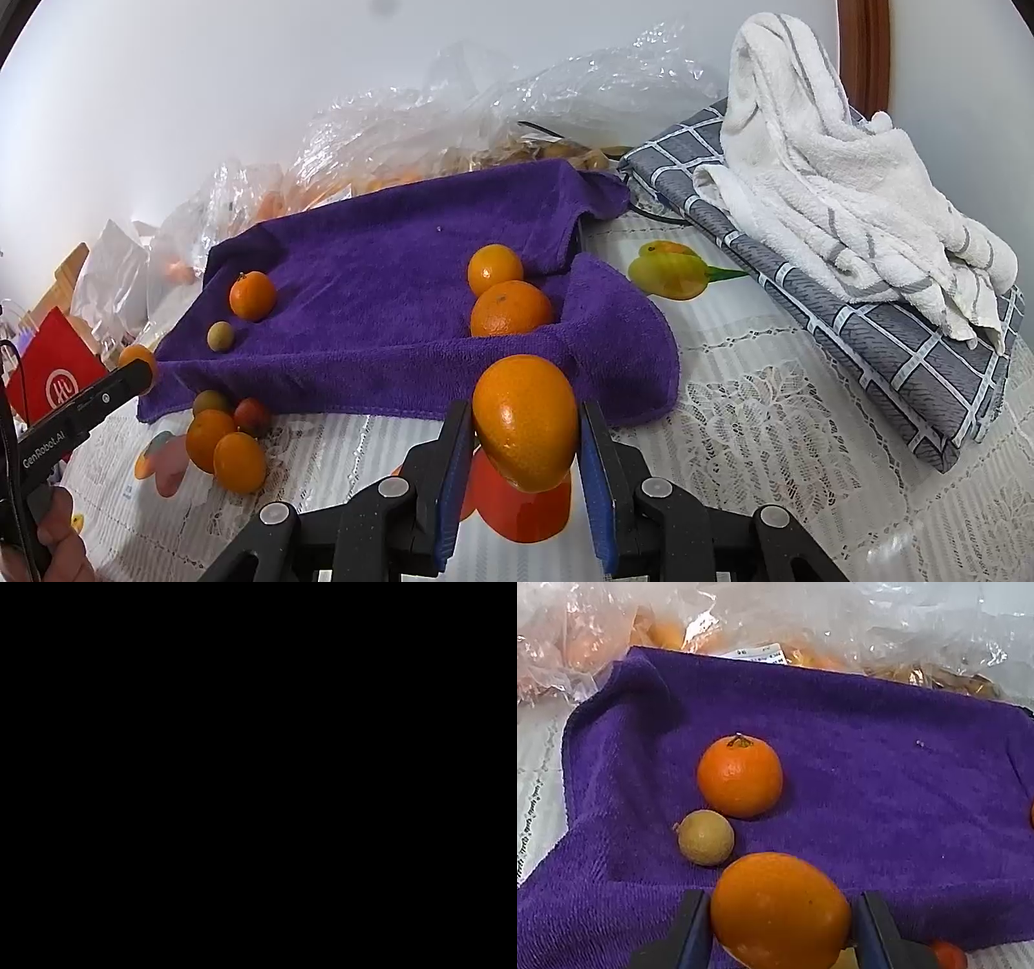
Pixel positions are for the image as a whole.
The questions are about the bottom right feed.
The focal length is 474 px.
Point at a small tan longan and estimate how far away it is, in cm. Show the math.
Position in the image: (704, 839)
Endpoints: (677, 838), (734, 838)
Apparent span = 734 - 677 = 57 px
Actual span ~ 2.4 cm
Distance from the camera = focal length * actual span / apparent span = 474 * 2.4 / 57 = 20.0 cm
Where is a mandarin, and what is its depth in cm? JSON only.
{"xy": [740, 775], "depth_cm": 22.1}
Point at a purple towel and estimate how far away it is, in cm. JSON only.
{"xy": [868, 771], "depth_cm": 30.1}
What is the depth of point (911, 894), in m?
0.174
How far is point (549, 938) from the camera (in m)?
0.136
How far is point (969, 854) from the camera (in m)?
0.253
